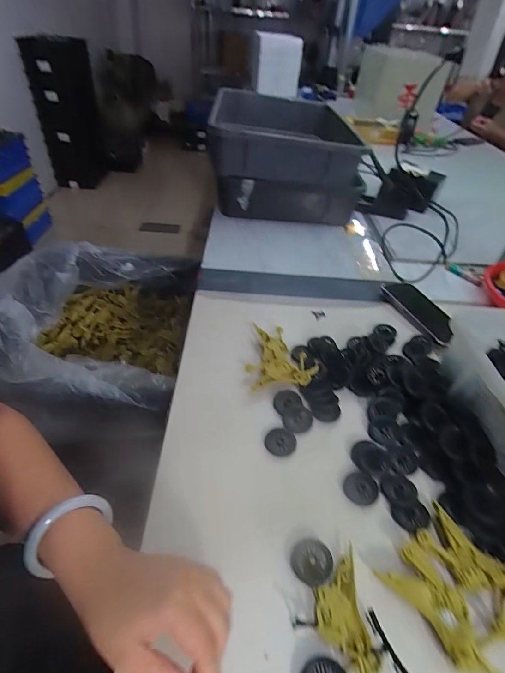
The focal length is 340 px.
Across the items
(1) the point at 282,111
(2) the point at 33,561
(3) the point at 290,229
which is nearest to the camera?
(2) the point at 33,561

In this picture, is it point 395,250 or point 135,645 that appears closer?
point 135,645

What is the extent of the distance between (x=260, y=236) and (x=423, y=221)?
44.4 cm

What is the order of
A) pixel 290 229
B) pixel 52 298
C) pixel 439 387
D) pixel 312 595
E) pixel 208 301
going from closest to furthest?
pixel 312 595 < pixel 439 387 < pixel 208 301 < pixel 52 298 < pixel 290 229

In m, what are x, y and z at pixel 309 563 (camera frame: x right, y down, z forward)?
(0.053, 0.213, 0.320)

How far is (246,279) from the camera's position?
0.660 metres

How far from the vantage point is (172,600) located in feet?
0.736

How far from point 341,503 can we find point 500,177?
4.741ft

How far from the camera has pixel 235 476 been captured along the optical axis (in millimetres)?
384

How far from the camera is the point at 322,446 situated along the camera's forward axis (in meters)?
0.411

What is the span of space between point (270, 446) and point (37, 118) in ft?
8.703

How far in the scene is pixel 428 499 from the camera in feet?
1.206

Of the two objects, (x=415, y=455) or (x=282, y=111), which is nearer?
(x=415, y=455)

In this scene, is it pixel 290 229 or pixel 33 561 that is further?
pixel 290 229

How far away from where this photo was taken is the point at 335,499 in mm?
368

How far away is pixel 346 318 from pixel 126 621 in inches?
19.17

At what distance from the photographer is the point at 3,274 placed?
707 millimetres

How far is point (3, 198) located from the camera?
5.751 feet

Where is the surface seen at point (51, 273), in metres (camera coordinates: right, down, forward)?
(-0.445, -0.138, 0.756)

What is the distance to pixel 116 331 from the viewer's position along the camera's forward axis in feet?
2.685

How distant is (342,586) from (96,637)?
0.658 ft

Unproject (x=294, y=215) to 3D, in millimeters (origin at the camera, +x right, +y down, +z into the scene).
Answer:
(100, -291, 821)

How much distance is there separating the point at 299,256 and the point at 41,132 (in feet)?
7.786
